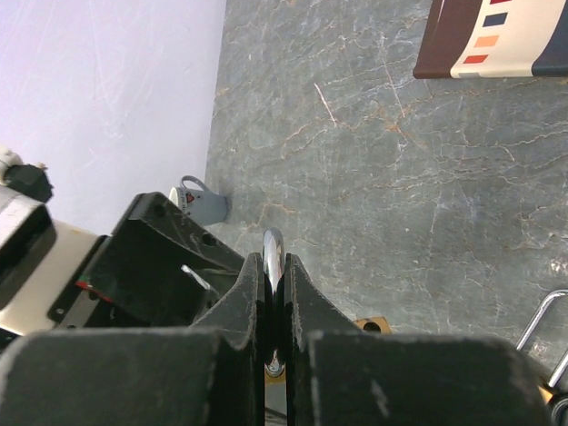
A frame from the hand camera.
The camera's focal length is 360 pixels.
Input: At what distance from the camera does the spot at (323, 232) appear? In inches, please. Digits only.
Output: 14.9
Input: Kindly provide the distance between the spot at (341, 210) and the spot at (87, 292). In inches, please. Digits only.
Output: 9.4
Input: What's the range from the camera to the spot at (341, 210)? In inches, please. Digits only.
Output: 14.0
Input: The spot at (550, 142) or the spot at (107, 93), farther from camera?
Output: spot at (107, 93)
